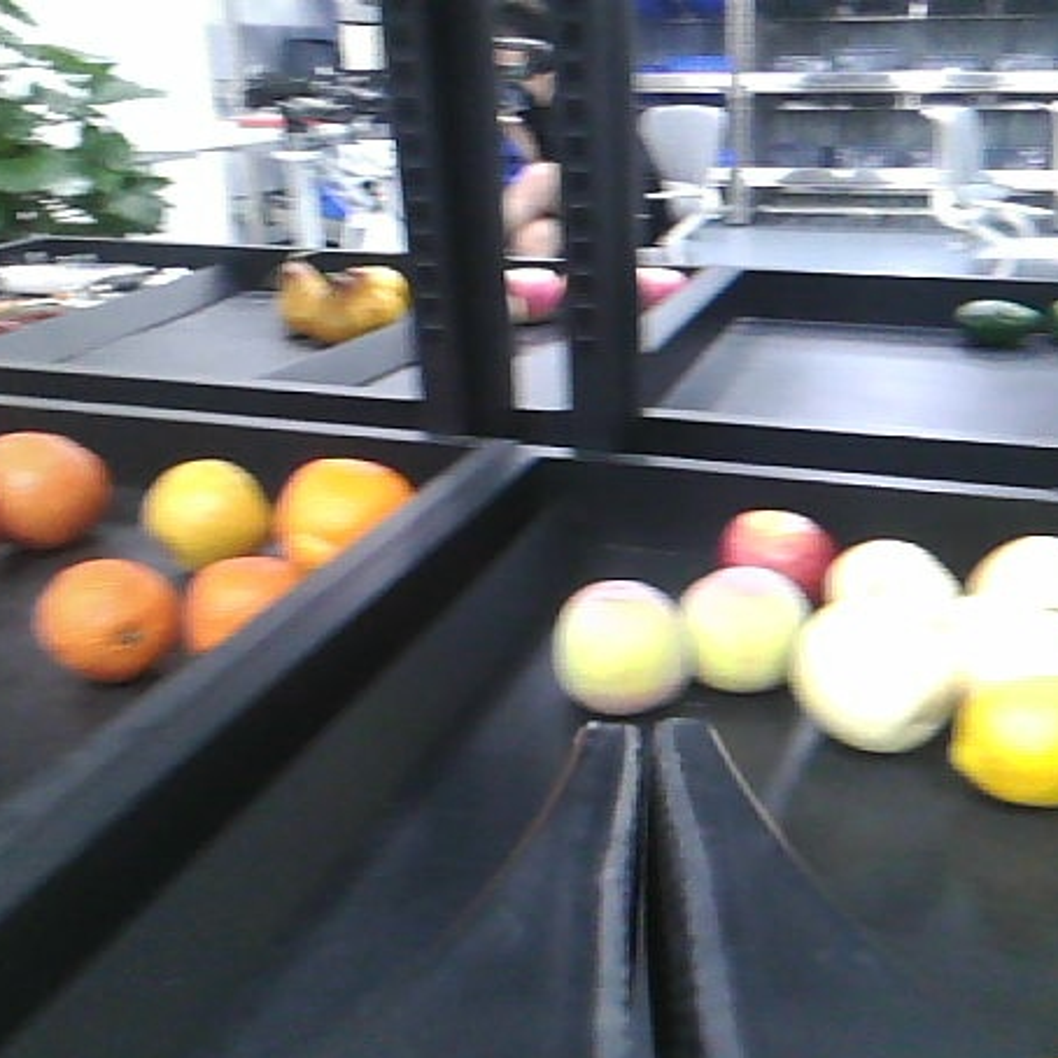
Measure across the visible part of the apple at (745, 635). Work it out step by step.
Actual span ≈ 7.7 cm
Edges: (745, 567), (745, 693)
Apparent span = 693 − 567 = 126 px
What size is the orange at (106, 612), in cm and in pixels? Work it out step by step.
Actual span ≈ 7.4 cm
Edges: (101, 681), (111, 558)
Apparent span = √((111 − 101)² + (681 − 558)²) = 123 px
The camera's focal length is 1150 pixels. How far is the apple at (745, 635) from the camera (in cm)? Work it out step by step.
Distance = focal length × actual span ÷ apparent span = 1150 × 7.7 ÷ 126 = 70.3 cm
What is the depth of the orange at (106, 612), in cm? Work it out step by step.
Distance = focal length × actual span ÷ apparent span = 1150 × 7.4 ÷ 123 = 69.2 cm
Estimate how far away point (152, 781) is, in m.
0.495
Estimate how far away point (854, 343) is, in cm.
148.5
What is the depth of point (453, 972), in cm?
7.3
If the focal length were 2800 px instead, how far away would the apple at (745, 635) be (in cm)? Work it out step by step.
Distance = focal length × actual span ÷ apparent span = 2800 × 7.7 ÷ 126 = 171.1 cm
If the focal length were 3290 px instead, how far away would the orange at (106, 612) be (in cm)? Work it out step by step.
Distance = focal length × actual span ÷ apparent span = 3290 × 7.4 ÷ 123 = 197.9 cm
